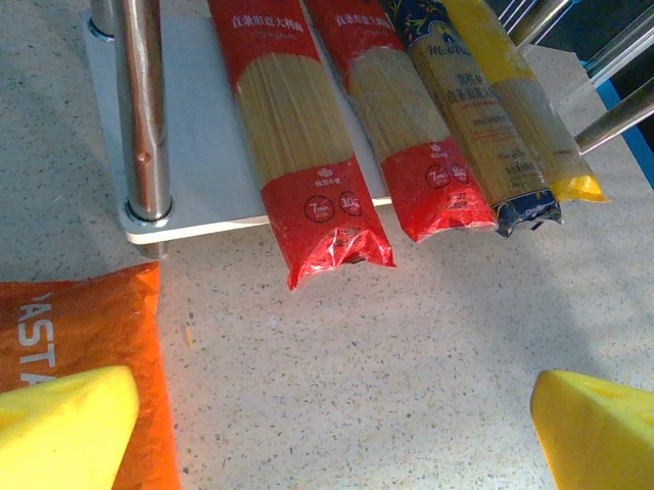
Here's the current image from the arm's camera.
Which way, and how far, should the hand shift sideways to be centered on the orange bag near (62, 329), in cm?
left: 15.6 cm
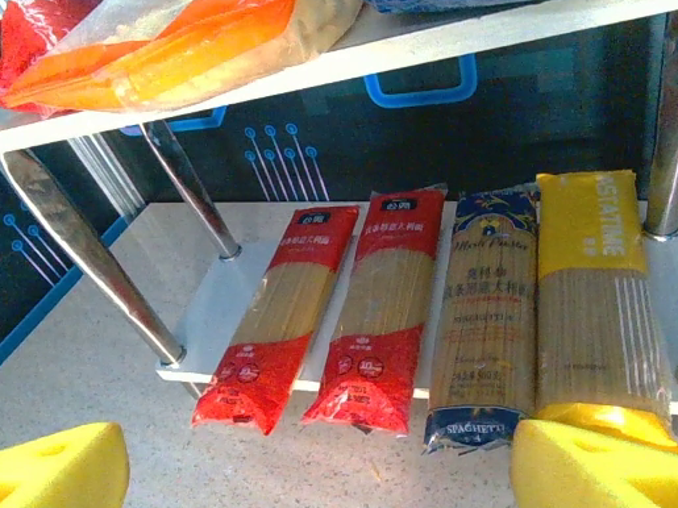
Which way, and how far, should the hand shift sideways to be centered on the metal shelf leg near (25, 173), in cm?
left: 21.9 cm
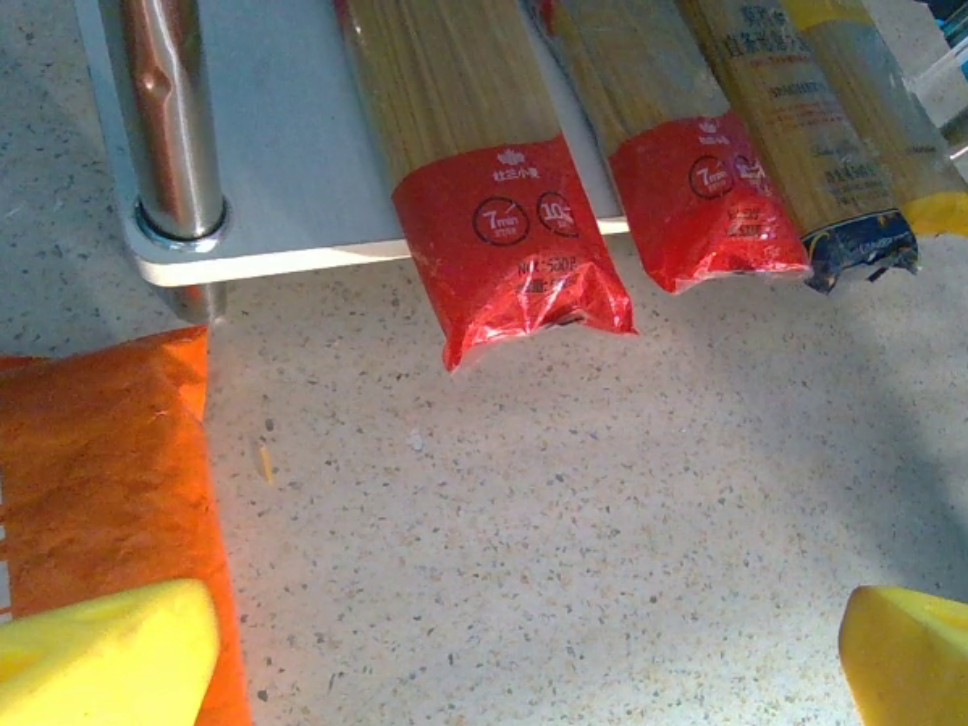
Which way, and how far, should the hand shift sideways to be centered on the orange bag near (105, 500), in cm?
left: 13.2 cm
